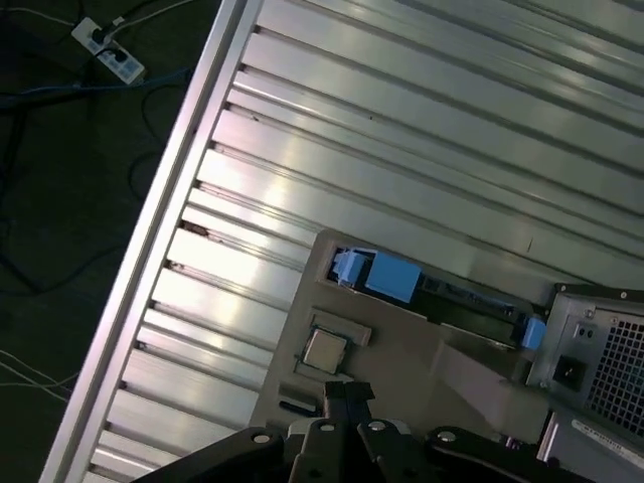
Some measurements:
Query: How far is the spot at pixel x=276, y=169 away from the small processor chip @ x=324, y=351, in cm?
Result: 17.5cm
Query: Work out how far the spot at pixel x=335, y=23 is from the camera's viewpoint. Use cm.
Result: 38.6cm
Query: Is the spot at pixel x=460, y=84 out past 20cm from the camera?
Result: yes
Query: camera-to-spot at pixel x=447, y=182 minus camera-to-spot at pixel x=609, y=343, in cm?
Result: 6.9cm
Query: depth of the small processor chip @ x=324, y=351
Use cm.
Result: 35.5cm
